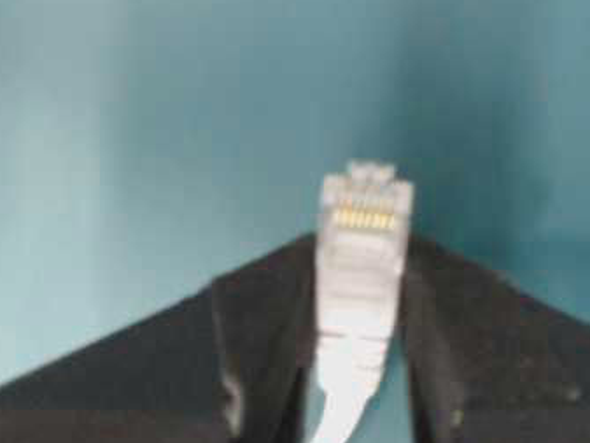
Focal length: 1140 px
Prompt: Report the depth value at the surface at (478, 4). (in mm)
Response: The camera sees the surface at (478, 4) at a depth of 163 mm.

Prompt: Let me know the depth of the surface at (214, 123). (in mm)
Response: The z-distance from the camera to the surface at (214, 123) is 175 mm.

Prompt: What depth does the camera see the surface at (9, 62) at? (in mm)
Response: The surface at (9, 62) has a depth from the camera of 182 mm.

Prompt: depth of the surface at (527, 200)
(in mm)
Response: The distance between the lens and the surface at (527, 200) is 164 mm.

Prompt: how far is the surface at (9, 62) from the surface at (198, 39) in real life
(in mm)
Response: Measured point to point, the surface at (198, 39) and the surface at (9, 62) are 31 mm apart.

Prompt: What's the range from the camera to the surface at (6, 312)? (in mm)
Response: Measured from the camera, the surface at (6, 312) is 186 mm away.

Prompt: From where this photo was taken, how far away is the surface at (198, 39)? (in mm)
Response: The surface at (198, 39) sits 174 mm from the camera.

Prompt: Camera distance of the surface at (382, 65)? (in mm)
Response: The surface at (382, 65) is at a depth of 167 mm.

